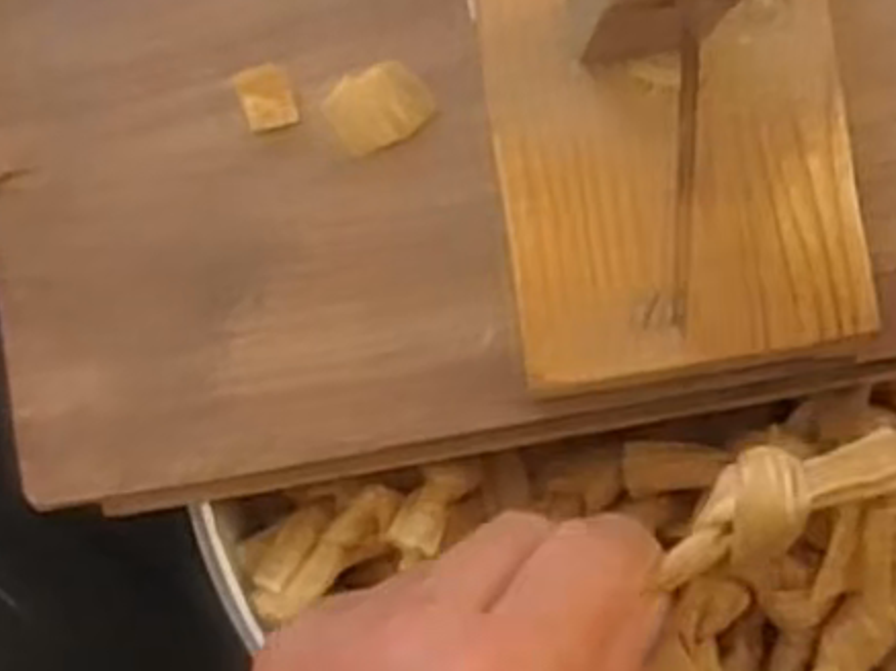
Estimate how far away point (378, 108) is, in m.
0.373
